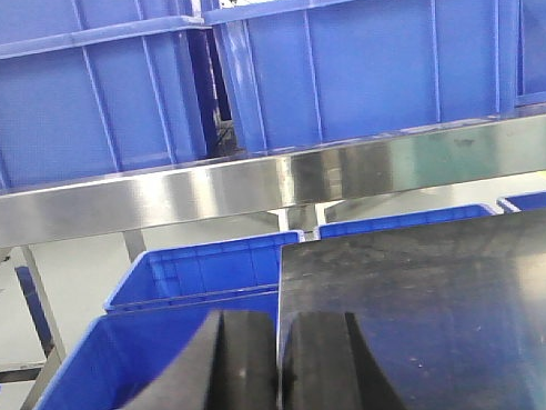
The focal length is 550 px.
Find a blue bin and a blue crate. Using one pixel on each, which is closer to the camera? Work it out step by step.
Blue bin: at (366, 59), depth ≈ 61.2 cm
Blue crate: at (127, 348), depth ≈ 108.2 cm
Comparison: 61.2 < 108.2
Answer: blue bin
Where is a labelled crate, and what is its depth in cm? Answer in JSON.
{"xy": [104, 100], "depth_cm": 61.4}
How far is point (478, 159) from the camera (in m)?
0.580
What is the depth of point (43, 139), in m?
0.626
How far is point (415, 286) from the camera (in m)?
0.478
